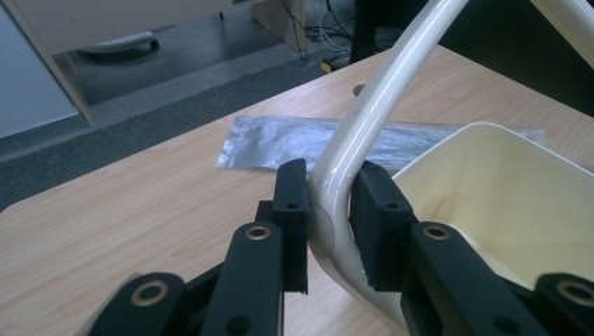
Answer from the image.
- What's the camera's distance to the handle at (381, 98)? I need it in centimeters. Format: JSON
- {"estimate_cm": 9.6}
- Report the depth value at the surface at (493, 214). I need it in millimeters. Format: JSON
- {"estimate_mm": 307}
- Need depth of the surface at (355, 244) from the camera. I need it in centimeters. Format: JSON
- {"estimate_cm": 9.3}
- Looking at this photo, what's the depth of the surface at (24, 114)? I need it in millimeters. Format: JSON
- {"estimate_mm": 1193}
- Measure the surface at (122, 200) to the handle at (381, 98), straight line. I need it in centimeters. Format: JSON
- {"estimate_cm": 38.3}
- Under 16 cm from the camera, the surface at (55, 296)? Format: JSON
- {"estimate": false}
